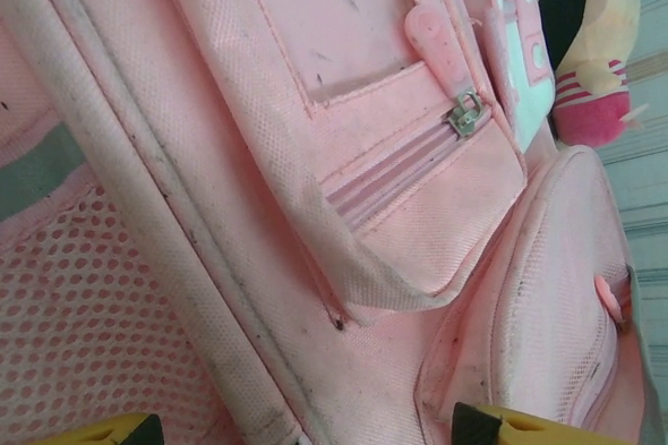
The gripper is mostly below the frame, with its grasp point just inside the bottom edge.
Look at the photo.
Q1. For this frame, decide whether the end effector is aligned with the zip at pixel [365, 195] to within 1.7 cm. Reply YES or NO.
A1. NO

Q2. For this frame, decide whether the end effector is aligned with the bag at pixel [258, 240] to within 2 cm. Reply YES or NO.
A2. NO

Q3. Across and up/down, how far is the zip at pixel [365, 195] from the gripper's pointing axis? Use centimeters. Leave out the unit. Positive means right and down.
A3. [1.6, -3.8]

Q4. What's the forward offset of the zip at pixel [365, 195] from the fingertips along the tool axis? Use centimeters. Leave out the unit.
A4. 4.2

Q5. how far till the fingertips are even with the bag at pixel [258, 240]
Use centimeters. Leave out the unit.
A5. 1.4

